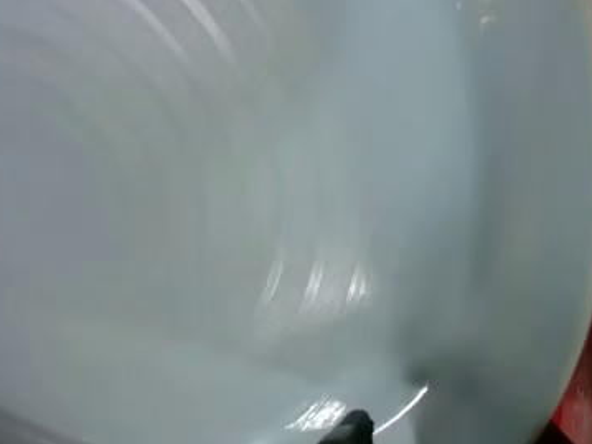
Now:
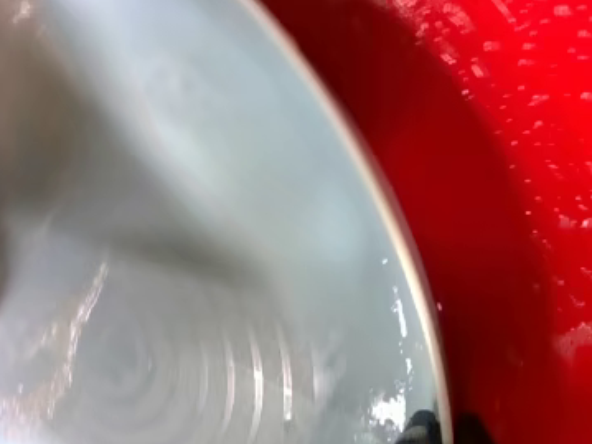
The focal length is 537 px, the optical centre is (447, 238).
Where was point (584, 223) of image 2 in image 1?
moved
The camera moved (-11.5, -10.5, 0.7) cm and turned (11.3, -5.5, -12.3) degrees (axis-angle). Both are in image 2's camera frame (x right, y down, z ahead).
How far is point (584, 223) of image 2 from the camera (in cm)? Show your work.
Match in image 1: it moved, so can't triangulate
Depth by eye ≈ 8.7 cm
